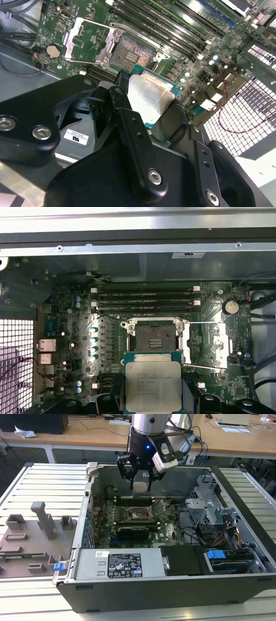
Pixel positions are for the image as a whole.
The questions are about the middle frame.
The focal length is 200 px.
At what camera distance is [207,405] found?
10.6 centimetres

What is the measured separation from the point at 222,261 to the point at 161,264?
6.5 centimetres

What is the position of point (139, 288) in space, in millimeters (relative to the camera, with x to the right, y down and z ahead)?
(2, -32, 299)

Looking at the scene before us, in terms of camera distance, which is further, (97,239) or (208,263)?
(208,263)

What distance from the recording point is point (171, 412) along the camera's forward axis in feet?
0.501

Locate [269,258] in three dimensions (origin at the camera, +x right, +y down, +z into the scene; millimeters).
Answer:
(133, -53, 196)

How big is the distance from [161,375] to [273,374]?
0.792ft

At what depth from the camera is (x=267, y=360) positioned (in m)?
0.245

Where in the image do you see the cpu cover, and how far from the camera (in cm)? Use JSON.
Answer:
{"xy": [207, 345], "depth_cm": 29.1}

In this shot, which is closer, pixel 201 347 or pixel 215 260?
pixel 215 260

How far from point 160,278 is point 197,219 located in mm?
128

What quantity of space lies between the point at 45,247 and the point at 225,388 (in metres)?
0.291

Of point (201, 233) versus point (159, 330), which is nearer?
point (201, 233)

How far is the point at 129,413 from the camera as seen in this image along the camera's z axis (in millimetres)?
153

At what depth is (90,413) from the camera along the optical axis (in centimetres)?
10.4

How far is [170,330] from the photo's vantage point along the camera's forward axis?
291 mm

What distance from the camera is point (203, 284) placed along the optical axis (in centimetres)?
29.7

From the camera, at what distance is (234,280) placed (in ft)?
0.967
